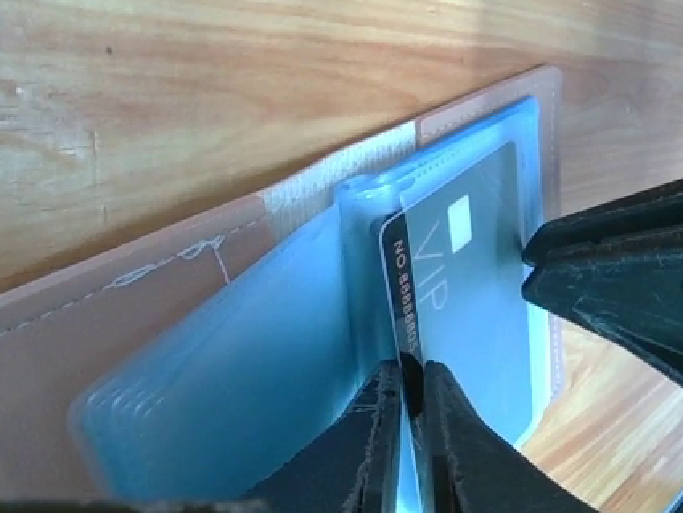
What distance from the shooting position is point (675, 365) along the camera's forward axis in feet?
0.53

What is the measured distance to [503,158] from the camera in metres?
0.16

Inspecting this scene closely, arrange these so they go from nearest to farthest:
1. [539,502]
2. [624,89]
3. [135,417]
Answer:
[539,502] → [135,417] → [624,89]

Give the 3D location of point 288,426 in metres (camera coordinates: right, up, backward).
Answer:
(-0.010, -0.033, -0.137)

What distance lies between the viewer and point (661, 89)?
237 millimetres

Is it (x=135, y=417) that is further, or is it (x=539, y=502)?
(x=135, y=417)

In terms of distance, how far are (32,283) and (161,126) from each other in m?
0.03

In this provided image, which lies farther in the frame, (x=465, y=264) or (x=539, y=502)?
(x=465, y=264)

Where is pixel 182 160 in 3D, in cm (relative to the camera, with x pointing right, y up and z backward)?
(-2.4, 1.5, -11.1)

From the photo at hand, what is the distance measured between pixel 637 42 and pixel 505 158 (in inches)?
3.30

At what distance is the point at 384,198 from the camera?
135mm

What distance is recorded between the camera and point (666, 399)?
355 millimetres

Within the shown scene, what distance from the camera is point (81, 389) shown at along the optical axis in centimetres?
10.8

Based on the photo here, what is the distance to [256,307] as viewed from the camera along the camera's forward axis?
12.6cm

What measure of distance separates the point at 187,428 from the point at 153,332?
0.059 ft

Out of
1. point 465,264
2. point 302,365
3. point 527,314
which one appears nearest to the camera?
point 302,365

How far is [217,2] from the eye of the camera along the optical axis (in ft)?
0.35

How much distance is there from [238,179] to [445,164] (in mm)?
49

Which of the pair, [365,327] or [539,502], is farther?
[365,327]

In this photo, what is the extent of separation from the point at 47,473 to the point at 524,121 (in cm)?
12.8

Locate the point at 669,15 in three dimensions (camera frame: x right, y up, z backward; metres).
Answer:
(0.109, 0.081, -0.225)

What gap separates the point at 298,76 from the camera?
12.2 cm

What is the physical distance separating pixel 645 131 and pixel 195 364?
0.612 ft
